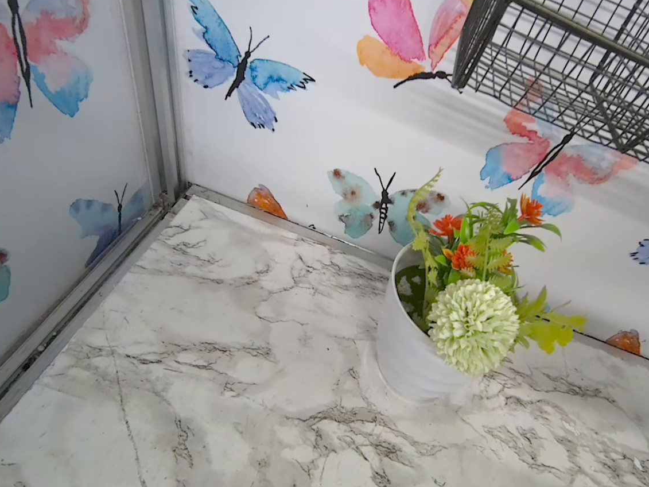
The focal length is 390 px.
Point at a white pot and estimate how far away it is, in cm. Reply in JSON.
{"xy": [421, 377], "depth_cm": 34.9}
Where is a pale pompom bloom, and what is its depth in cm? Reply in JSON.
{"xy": [474, 317], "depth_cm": 27.0}
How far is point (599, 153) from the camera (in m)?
0.40
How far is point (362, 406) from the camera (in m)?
0.38
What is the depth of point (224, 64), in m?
0.41
